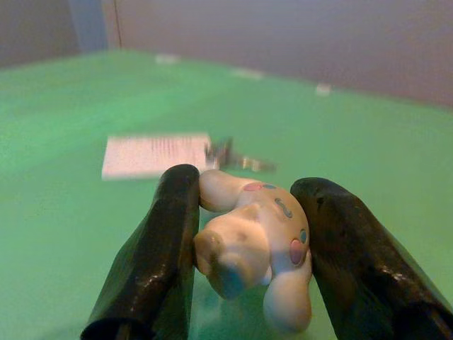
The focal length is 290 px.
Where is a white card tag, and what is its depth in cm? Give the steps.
Pixel: (140, 156)
Opposite edges: (104, 158), (205, 155)
Size in pixels = √((205 - 104)² + (158 - 155)²) = 101 px
Real size ≈ 7.2 cm
Distance from the camera = focal length · real size / size in pixels = 290 · 7.2 / 101 = 20.7 cm
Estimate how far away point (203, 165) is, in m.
0.202
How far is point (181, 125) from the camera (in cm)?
25.6
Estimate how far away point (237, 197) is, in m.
0.090
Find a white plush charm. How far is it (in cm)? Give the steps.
Pixel: (252, 246)
Opposite edges: (196, 251), (308, 251)
Size in pixels = 308 - 196 = 112 px
Real size ≈ 3.1 cm
Distance from the camera = focal length · real size / size in pixels = 290 · 3.1 / 112 = 8.0 cm
